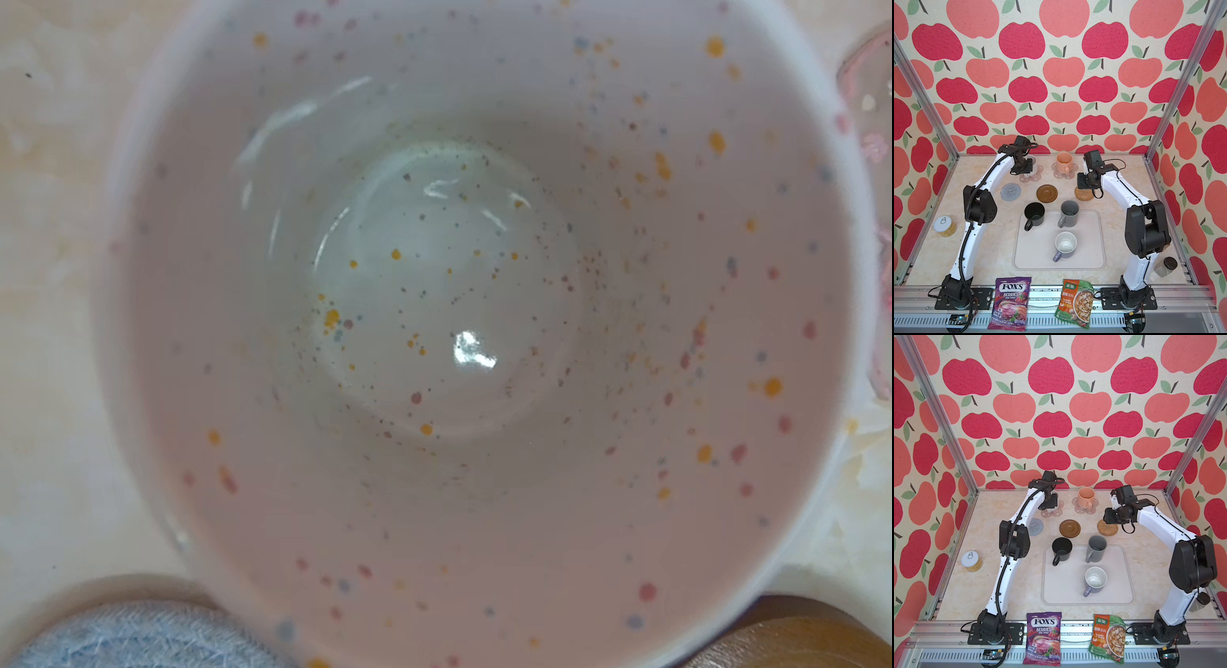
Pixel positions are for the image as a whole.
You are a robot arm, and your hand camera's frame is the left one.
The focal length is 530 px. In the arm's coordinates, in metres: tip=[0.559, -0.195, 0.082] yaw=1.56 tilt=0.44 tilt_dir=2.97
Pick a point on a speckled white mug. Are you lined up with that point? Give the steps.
Speckled white mug: at (481, 284)
Going straight down, the gripper lands at: (452, 627)
Offset right in the image ≈ 0.011 m
Offset up in the image ≈ 0.059 m
Image right, in the arm's axes = (cos(yaw), sin(yaw)) = (cos(1.56), sin(1.56)) = (0.011, 1.000)
Image up, in the arm's axes = (-sin(yaw), cos(yaw)) = (-1.000, 0.011)
Move = offset right × image right + offset up × image up = 0.011 × (0.011, 1.000) + 0.059 × (-1.000, 0.011) = (-0.059, 0.012) m
New position = tip + move = (0.559, -0.195) + (-0.059, 0.012) = (0.500, -0.183) m
Length of the move = √((-0.059)² + 0.012²) = 0.060 m
Lined up (within 0.02 m)? 0.060 ≥ 0.02, so no
